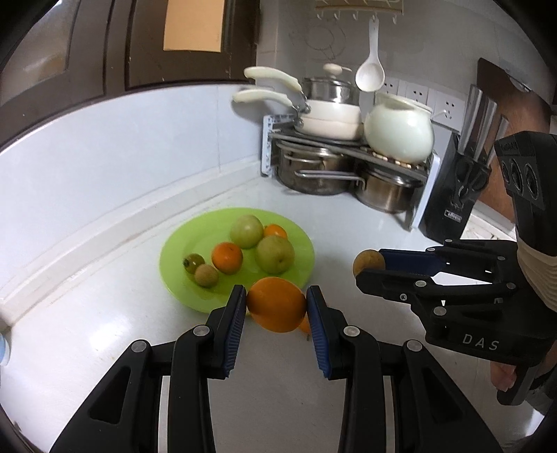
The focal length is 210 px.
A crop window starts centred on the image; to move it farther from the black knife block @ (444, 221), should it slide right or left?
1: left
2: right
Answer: 1
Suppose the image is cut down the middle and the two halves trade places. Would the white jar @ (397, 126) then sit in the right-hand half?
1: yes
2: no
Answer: 2
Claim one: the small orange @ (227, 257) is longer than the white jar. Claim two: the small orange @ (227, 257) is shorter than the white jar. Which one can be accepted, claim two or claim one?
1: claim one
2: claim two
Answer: 2
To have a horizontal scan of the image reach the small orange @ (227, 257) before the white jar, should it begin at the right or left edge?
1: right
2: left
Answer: 2
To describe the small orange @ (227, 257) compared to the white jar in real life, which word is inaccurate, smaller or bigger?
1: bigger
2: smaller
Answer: 1
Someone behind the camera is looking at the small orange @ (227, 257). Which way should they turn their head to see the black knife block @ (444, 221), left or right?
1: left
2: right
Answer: 2
